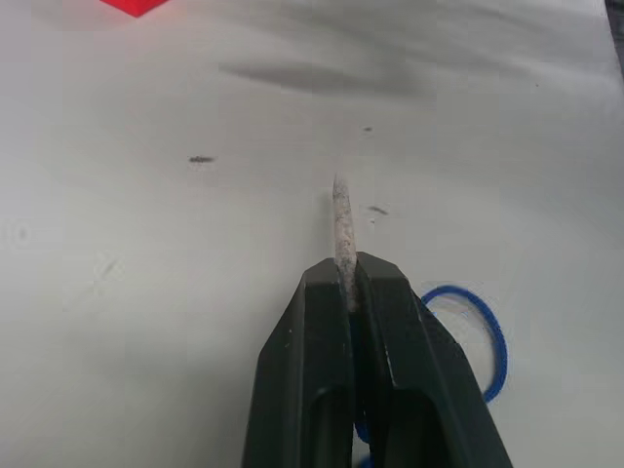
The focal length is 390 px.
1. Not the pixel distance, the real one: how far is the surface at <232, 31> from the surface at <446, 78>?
About 10.5 centimetres.
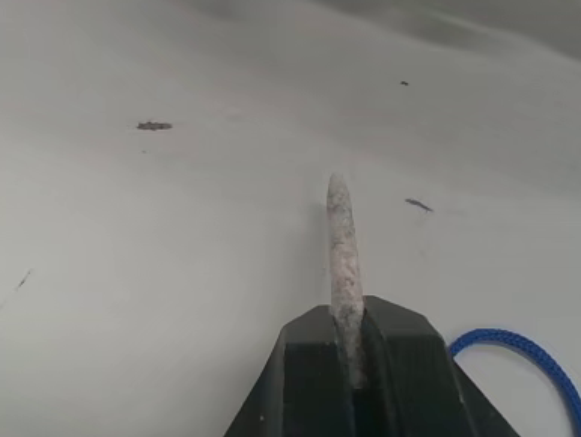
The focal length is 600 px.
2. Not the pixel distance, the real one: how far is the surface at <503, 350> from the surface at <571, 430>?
About 1.9 centimetres.
